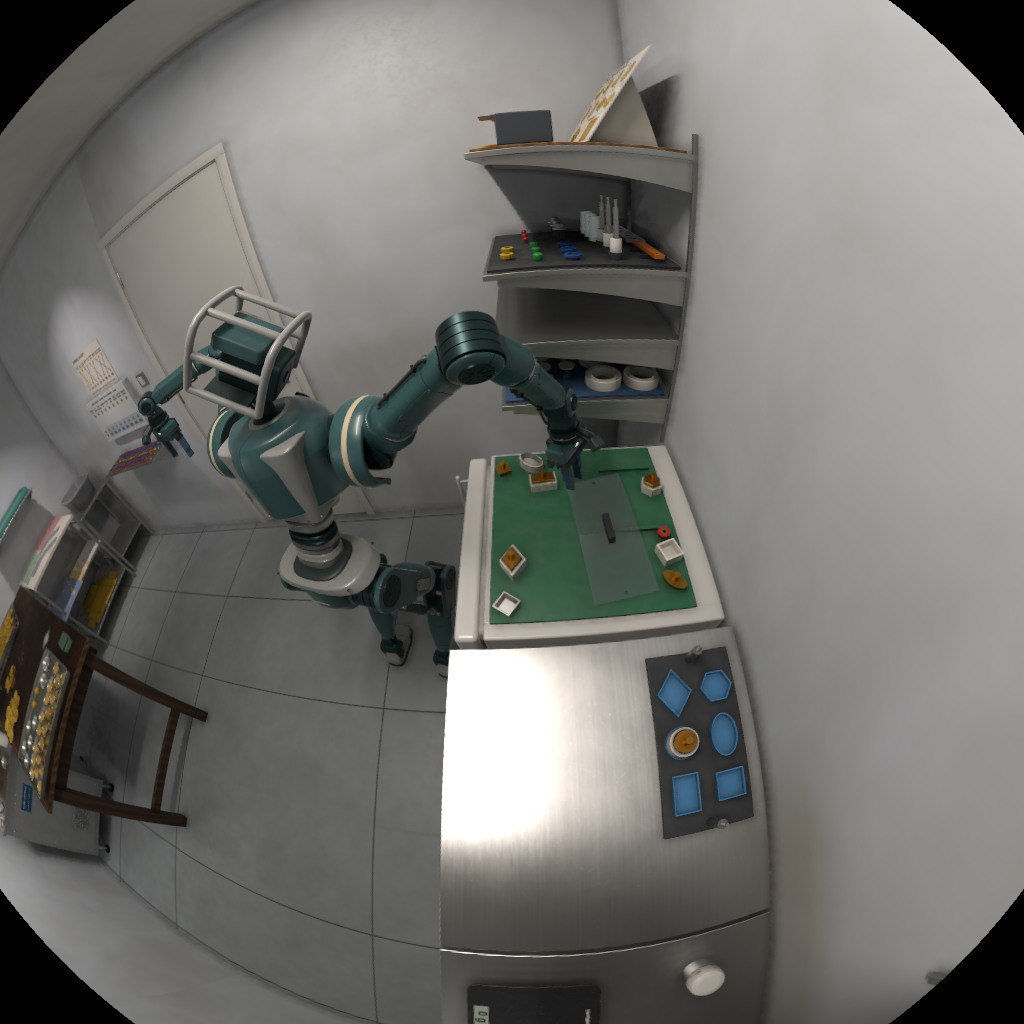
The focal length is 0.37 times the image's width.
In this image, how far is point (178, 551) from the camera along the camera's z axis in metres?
2.15

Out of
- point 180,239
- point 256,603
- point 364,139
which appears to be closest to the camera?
point 364,139

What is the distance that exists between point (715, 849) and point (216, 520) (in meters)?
3.15

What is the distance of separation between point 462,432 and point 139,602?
9.196 feet

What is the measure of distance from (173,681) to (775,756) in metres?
2.74

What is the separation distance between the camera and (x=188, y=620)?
1.76 metres

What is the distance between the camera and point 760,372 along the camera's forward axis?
1.684 ft

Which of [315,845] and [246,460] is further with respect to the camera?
[315,845]

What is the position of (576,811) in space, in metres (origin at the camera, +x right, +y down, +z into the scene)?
(0.108, 0.500, 0.497)

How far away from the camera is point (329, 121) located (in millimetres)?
658

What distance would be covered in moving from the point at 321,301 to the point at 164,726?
2.41m

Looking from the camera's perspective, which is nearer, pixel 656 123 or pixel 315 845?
pixel 656 123

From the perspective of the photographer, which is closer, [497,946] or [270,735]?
[497,946]

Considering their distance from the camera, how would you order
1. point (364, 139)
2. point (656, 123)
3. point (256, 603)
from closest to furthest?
point (656, 123)
point (364, 139)
point (256, 603)

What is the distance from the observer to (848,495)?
0.34m

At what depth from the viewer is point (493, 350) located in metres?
0.45

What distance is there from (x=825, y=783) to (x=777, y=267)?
0.75m

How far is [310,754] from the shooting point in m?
1.29

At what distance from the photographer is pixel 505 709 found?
631mm

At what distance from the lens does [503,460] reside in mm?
1063

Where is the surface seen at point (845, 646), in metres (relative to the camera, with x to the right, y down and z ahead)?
(0.425, 0.171, 0.336)

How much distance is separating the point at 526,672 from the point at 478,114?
151.1cm

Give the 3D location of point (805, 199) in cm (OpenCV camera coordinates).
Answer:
(38.1, -40.6, 27.1)
